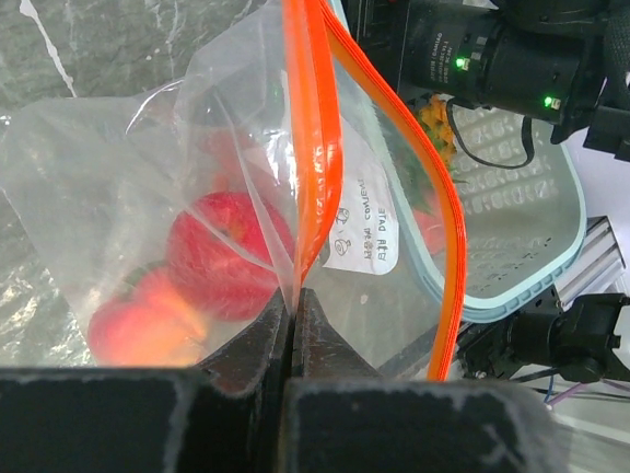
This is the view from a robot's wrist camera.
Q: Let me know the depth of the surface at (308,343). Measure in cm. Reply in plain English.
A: 9.1 centimetres or so.
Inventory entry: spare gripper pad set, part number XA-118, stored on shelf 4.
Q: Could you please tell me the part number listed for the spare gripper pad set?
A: The part number listed is XA-118.
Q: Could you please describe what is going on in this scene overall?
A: A dark gripper is at a clear plastic bag with an orange closure, which has red and orange-red fruit-like items inside and lies partly on a grey, marbled surface. To the right there is a pale plastic basket holding some colourful items, along with black robotic equipment showing small green lights.
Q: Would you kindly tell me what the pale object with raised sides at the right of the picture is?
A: A plastic basket.
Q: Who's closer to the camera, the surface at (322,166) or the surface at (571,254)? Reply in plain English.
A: It looks like the surface at (322,166) is nearer.
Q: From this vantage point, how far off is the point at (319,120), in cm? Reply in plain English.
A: 10.8 centimetres, roughly.
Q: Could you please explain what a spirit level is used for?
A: A spirit level is used to check whether a surface is perfectly horizontal or vertical.
